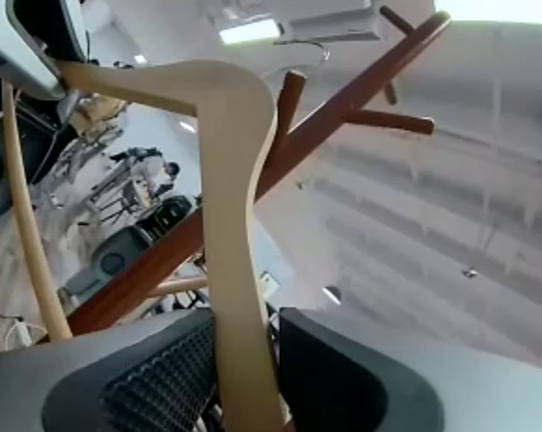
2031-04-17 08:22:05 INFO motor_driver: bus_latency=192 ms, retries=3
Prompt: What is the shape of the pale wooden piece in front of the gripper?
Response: Long and flat, with a bent top

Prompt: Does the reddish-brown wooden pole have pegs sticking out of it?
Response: Yes, it does

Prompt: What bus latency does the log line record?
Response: 192 ms

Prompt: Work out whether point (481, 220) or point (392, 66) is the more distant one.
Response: Probably point (481, 220).

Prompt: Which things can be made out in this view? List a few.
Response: Gripper jaws, wooden stand with pegs, pale curved wooden piece, ceiling lights, a person

